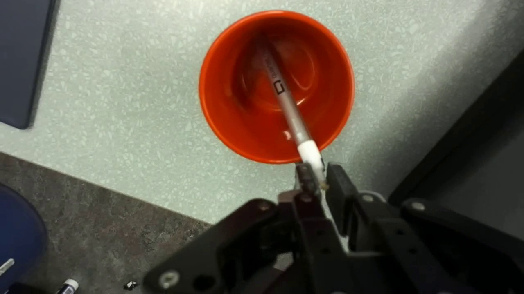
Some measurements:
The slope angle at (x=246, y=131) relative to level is 86°.
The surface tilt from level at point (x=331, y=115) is 84°.
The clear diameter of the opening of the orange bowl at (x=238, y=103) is 8.1 centimetres.
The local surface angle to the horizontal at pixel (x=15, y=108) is 3°.
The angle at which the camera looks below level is 67°.
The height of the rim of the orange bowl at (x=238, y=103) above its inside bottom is 7.9 centimetres.
